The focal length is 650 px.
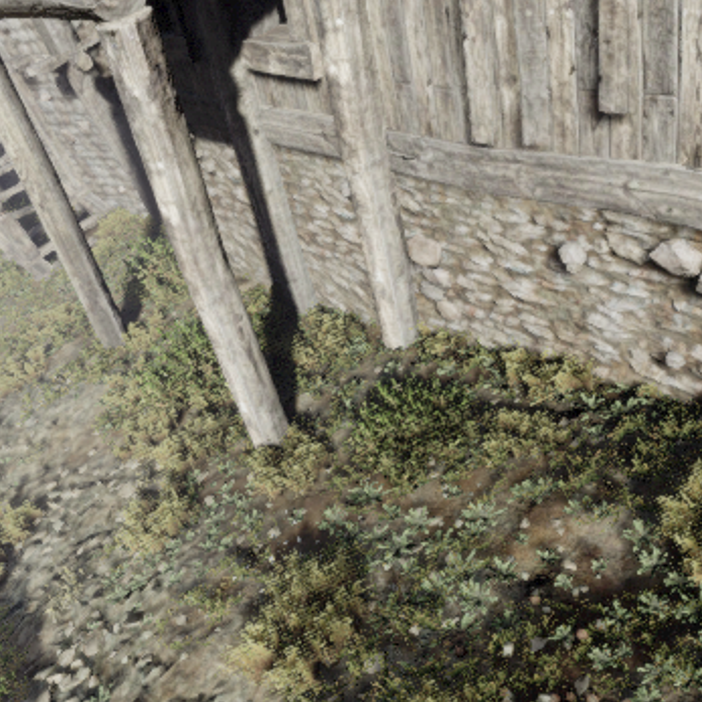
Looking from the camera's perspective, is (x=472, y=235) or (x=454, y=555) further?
(x=472, y=235)

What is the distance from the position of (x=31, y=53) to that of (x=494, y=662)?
13.4 m

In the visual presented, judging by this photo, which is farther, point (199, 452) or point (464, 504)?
point (199, 452)

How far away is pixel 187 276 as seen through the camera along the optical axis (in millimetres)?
5876

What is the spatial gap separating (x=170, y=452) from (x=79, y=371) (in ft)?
11.0

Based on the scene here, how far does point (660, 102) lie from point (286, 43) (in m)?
3.95

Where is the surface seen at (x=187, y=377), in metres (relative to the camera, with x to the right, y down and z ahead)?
(-2.17, 0.36, 8.77)

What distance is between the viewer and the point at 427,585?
4816 millimetres

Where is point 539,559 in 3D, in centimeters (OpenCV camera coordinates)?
(139, 153, 465)

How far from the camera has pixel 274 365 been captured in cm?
881

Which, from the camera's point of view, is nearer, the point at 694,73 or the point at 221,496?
the point at 694,73

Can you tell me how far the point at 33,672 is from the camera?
6.13 metres

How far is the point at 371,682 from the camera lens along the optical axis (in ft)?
13.8

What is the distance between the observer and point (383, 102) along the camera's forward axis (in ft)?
20.3

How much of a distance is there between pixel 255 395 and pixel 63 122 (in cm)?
980

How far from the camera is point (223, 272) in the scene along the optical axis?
19.4 feet

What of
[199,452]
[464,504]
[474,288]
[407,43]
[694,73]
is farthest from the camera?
[199,452]

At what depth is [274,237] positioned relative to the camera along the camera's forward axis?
8.64m

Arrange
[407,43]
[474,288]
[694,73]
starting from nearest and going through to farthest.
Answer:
[694,73]
[407,43]
[474,288]

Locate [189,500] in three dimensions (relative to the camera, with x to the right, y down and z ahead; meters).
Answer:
(-1.70, 1.59, 6.92)

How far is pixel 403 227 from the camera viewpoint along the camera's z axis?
22.7 feet

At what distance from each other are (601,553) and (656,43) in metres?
3.37

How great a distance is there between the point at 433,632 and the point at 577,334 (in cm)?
295
